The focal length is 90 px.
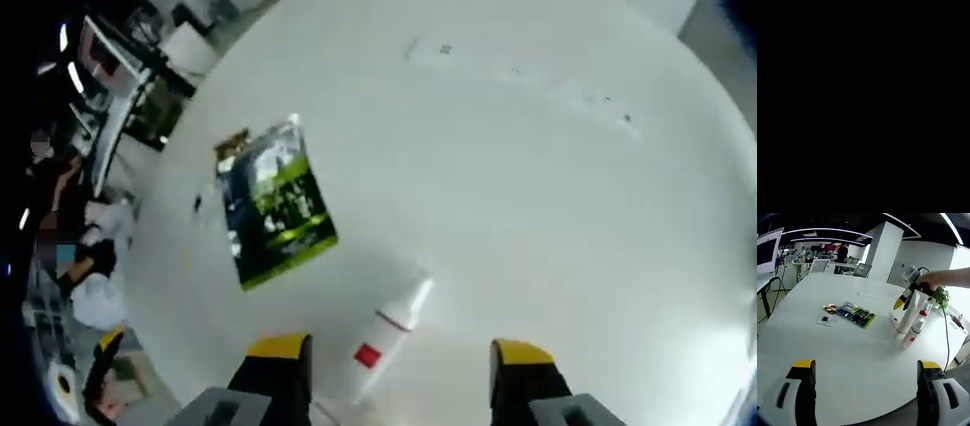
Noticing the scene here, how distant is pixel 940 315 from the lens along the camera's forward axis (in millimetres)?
790

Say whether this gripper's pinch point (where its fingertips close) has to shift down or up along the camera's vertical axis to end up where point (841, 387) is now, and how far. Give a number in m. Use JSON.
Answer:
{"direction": "down", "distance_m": 0.094}

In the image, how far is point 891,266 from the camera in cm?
265.4

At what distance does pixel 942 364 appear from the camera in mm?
250

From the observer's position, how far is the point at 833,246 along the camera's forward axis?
3418mm

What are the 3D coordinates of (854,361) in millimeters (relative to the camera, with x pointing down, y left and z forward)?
(106, 23, 219)

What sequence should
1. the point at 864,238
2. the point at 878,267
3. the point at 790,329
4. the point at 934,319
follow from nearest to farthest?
1. the point at 790,329
2. the point at 934,319
3. the point at 878,267
4. the point at 864,238

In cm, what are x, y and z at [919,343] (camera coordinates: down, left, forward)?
(9.9, -23.1, 33.1)

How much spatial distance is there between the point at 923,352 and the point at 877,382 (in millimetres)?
233

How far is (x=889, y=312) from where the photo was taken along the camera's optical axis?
483 mm

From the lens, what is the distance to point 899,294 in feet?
2.86

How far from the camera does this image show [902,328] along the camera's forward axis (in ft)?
0.97

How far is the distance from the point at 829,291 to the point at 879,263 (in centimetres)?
264.1

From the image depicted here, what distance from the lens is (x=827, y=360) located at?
0.20 meters

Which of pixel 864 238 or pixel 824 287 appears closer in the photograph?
pixel 824 287

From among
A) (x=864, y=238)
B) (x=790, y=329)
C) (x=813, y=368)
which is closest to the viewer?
(x=813, y=368)

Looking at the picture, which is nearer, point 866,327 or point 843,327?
point 843,327

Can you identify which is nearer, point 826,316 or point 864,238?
point 826,316

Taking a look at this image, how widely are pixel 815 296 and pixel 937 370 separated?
0.52 metres

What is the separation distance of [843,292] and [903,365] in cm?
50.4

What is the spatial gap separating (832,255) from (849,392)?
4701 mm

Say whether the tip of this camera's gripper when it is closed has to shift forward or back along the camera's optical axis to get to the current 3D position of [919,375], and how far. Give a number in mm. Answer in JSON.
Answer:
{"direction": "back", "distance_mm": 52}

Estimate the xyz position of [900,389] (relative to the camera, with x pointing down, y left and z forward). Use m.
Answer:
(0.175, -0.091, 0.170)

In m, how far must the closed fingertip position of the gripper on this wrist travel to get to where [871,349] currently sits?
0.14

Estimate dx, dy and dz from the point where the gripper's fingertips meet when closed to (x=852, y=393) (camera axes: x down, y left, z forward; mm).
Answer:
(105, 28, 26)

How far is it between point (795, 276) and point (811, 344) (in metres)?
2.62

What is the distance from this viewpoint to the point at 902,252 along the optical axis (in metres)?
2.81
